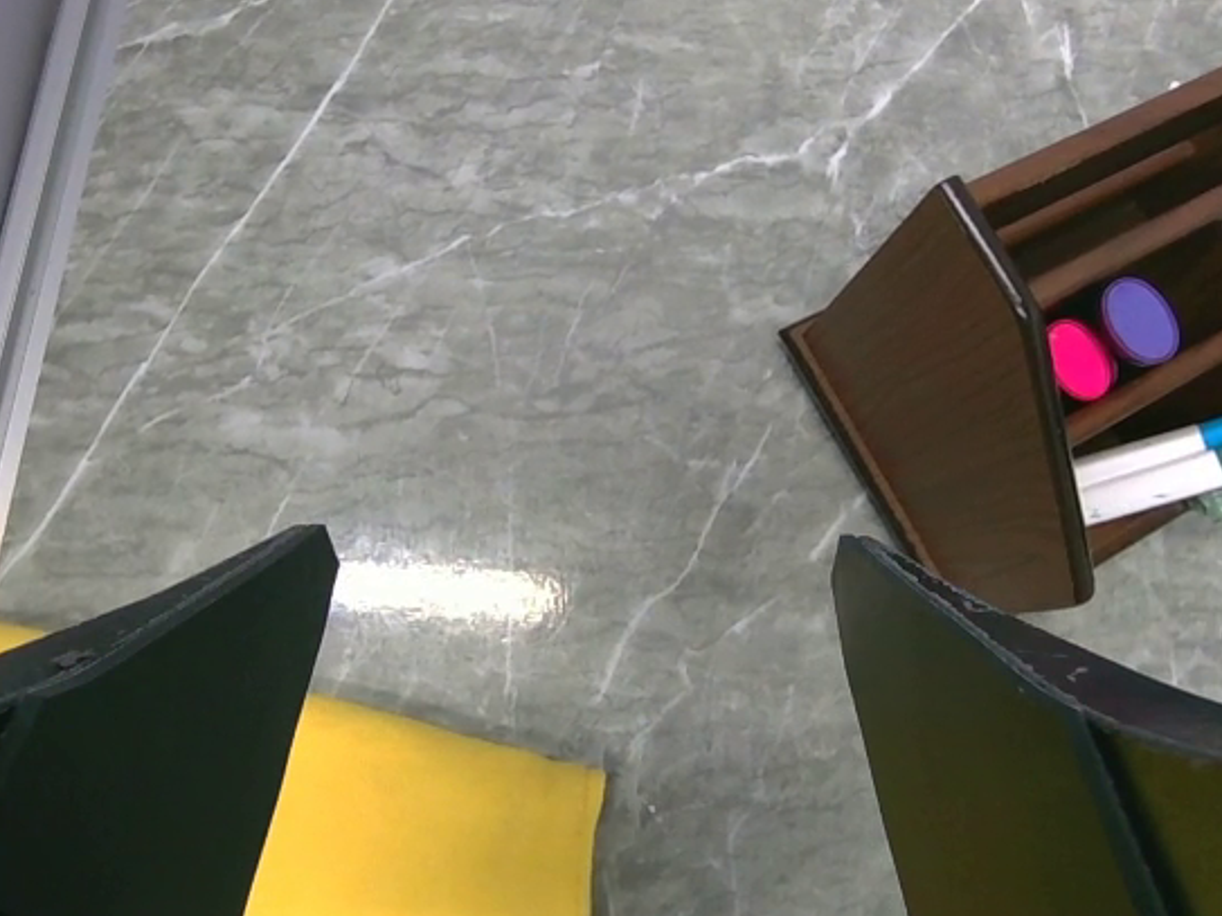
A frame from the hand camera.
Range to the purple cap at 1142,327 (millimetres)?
The purple cap at 1142,327 sits about 245 millimetres away.

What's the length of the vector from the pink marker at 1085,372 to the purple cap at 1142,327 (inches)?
The distance is about 0.9 inches.

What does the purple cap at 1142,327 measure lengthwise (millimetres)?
26 millimetres.

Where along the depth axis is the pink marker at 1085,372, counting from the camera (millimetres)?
Looks like 265 millimetres.

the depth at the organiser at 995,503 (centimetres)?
28.9 centimetres from the camera.

